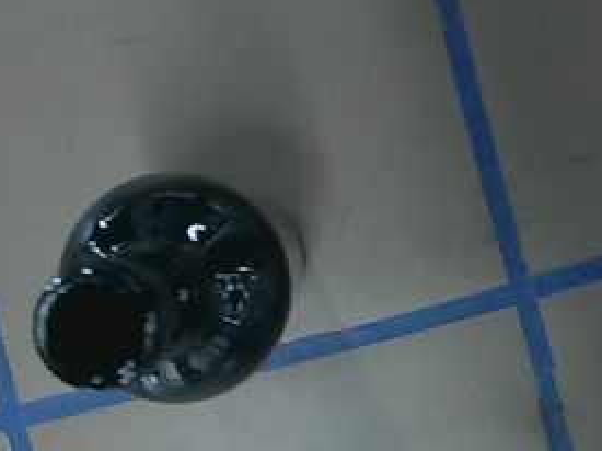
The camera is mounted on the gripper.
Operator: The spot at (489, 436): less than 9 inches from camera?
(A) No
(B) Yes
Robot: A
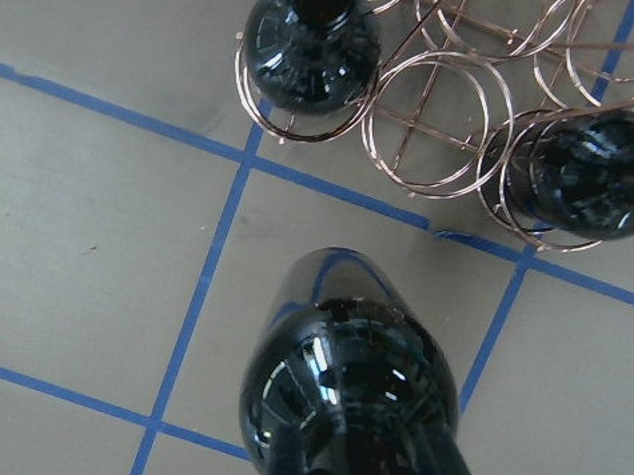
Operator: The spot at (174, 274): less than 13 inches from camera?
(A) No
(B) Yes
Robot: A
